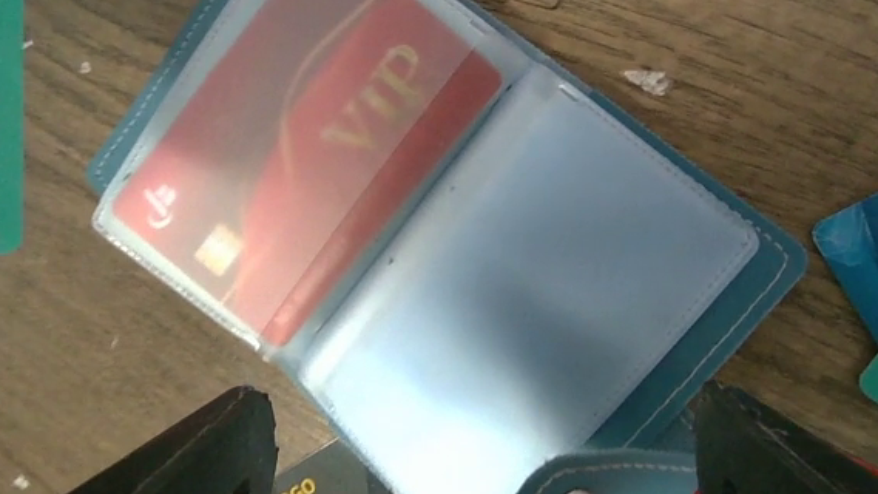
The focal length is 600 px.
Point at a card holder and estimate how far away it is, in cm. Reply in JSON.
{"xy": [574, 329], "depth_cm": 12.9}
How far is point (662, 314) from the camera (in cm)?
12.4
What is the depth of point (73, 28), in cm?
18.4
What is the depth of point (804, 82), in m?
0.128
